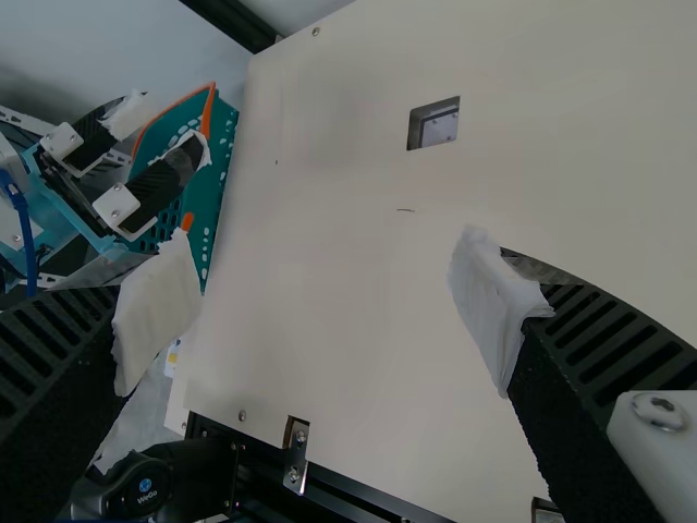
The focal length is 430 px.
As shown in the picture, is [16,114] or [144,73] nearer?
[144,73]

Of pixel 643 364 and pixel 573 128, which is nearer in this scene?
pixel 643 364

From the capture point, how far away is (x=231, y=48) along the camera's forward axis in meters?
0.818

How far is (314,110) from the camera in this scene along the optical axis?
606 mm

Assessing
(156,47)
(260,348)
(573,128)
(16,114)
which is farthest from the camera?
(16,114)

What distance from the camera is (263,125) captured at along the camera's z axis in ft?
2.246

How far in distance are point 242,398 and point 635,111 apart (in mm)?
537

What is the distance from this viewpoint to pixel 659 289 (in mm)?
304

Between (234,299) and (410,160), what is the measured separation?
0.334 m

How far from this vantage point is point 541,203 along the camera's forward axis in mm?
371

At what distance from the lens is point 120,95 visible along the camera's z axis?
1074 mm

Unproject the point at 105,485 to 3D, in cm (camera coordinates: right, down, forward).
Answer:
(-25.8, 23.7, 44.7)

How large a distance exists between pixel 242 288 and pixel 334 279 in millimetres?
185

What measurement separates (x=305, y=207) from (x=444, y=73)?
0.779ft

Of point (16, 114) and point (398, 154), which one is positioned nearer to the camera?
point (398, 154)

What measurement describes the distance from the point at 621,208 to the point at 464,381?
19.2cm

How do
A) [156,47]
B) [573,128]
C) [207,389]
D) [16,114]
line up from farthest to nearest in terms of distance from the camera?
[16,114], [156,47], [207,389], [573,128]

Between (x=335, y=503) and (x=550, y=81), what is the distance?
46.3cm

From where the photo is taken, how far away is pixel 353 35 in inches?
22.93

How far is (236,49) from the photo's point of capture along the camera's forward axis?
0.818m

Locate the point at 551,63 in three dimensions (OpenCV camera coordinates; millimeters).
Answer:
(185, -181, 389)

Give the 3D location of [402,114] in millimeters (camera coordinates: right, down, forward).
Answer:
(61, -170, 496)

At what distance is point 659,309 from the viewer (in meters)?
0.302
